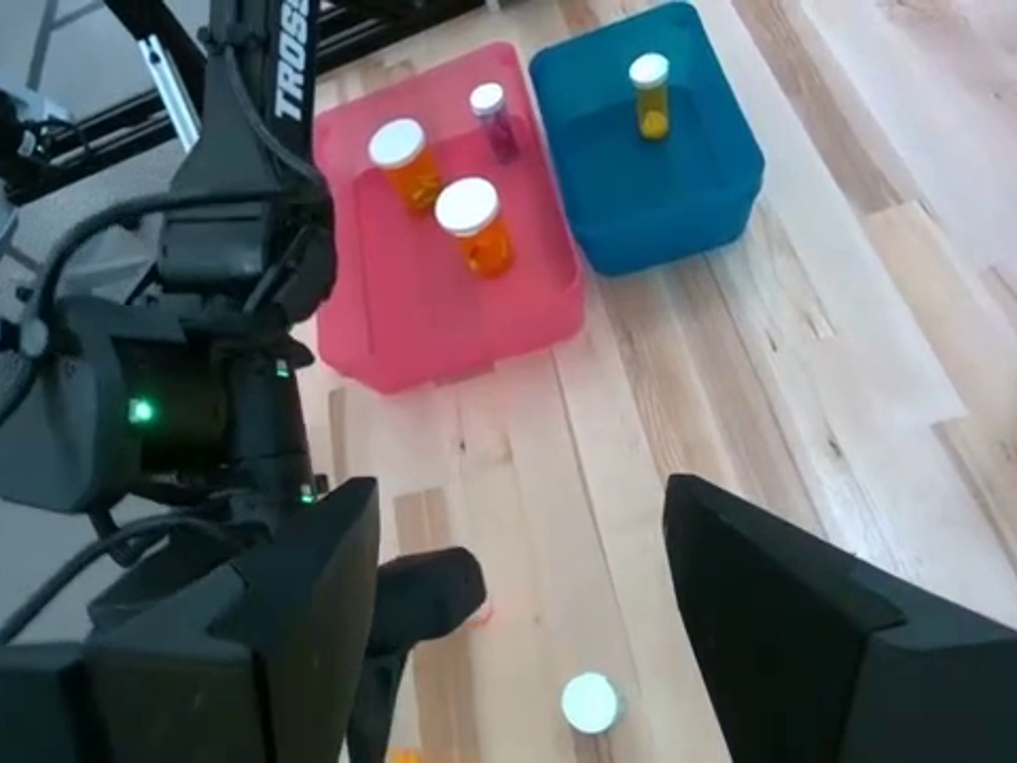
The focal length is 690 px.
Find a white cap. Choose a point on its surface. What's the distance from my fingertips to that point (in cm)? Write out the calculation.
Where the fingertips would meet: at (515, 505), depth ≈ 10.9 cm
White cap: at (397, 140), depth ≈ 55.0 cm
Ahead = object depth - fingertip depth = 55.0 - 10.9 = 44.1 cm
Right of the fingertips ≈ -5.2 cm
Down from the fingertips ≈ -21.7 cm
Straight-line distance = √(ahead² + right² + down²) = √(44.1² + (-5.2)² + (-21.7)²) = 49.4 cm
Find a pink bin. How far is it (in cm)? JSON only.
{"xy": [443, 338], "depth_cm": 46.8}
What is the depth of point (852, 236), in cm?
45.6
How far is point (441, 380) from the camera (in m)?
0.515
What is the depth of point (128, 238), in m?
2.111
